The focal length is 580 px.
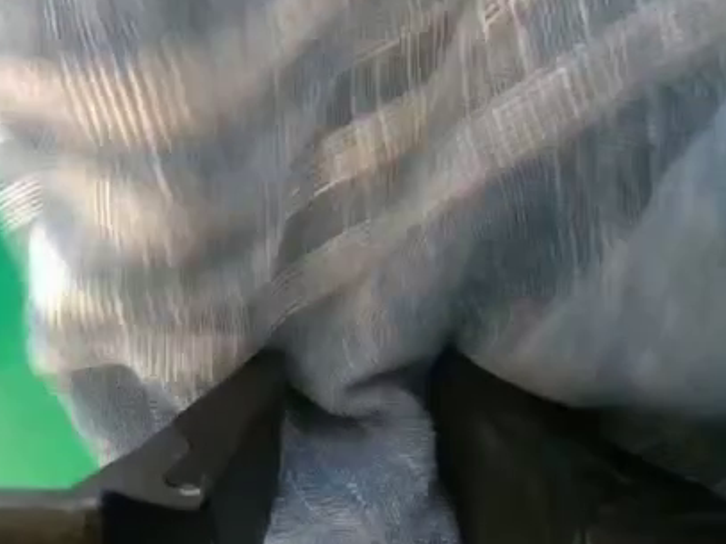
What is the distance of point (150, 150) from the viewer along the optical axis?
93 millimetres

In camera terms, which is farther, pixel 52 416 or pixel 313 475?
pixel 52 416

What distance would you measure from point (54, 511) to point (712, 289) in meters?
0.093

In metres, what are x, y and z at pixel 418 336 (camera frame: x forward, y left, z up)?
(0.100, -0.009, -0.011)

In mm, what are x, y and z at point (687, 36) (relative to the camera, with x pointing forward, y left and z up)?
(90, -47, 34)

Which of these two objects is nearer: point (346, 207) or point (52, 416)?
point (346, 207)

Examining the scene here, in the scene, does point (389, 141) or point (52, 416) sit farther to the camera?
point (52, 416)

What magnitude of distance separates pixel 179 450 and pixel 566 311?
65 millimetres

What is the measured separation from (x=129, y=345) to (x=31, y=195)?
3.2cm

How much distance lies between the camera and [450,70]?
0.314 feet

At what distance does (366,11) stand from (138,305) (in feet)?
0.202

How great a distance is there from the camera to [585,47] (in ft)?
0.299

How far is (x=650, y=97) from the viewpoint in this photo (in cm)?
9.2

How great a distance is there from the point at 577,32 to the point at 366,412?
6.9 centimetres

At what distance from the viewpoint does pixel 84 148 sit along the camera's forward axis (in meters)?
0.094

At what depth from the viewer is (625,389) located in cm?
9.5

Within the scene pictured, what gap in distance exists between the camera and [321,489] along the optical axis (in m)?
0.100

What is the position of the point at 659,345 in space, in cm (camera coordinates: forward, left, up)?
(9.4, -4.5, -1.1)

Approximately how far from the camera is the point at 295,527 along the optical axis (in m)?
0.100

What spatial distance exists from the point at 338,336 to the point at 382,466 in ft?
0.079

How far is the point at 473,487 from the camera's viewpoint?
8.9cm
